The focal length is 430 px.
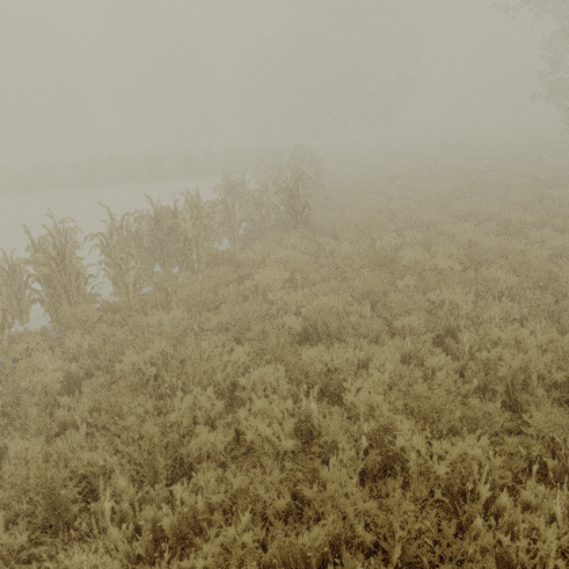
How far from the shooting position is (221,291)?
26.1 feet

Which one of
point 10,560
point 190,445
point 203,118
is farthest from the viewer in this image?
point 203,118

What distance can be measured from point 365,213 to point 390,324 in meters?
6.75

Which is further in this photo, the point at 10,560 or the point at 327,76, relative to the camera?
the point at 327,76

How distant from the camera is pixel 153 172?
26980 millimetres

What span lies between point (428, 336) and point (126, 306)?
515 centimetres

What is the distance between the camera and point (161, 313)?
24.7ft

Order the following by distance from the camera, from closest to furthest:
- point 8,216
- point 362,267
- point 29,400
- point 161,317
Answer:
point 29,400
point 161,317
point 362,267
point 8,216

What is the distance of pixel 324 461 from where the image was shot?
15.2ft

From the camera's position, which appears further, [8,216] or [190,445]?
[8,216]

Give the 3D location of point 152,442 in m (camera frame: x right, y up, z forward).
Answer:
(-1.28, -1.49, 4.22)

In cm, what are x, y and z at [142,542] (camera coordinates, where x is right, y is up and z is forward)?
(-112, -199, 350)

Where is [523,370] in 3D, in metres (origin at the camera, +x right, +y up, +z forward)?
(2.76, -0.96, 5.34)

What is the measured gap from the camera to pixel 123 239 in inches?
367

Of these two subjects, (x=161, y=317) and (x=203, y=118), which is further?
(x=203, y=118)
